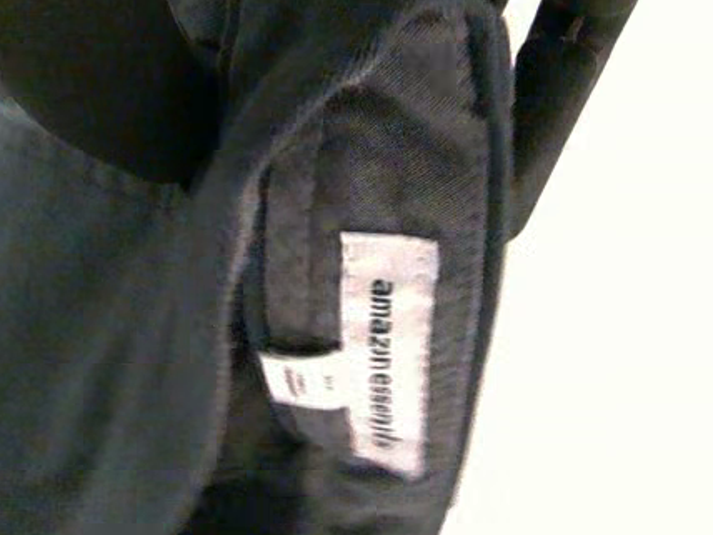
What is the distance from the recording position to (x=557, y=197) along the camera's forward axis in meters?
0.665

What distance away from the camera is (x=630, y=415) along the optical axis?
65.4 cm

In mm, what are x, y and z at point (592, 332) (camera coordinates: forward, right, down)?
(662, 226, 62)

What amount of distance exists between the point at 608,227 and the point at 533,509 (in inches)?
11.36

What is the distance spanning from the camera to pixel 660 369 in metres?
0.644

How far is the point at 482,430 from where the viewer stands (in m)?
0.701

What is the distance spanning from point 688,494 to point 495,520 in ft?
0.588

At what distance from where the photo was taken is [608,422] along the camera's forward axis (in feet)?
2.169

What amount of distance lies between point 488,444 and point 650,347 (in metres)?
0.183

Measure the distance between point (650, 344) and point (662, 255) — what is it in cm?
8.3

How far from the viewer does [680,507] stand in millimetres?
645

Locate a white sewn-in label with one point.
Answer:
(388, 352)

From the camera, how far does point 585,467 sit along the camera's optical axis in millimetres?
670

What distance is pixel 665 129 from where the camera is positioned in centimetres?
63.2

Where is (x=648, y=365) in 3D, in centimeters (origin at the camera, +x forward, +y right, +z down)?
(64.7, 27.1, 9.1)
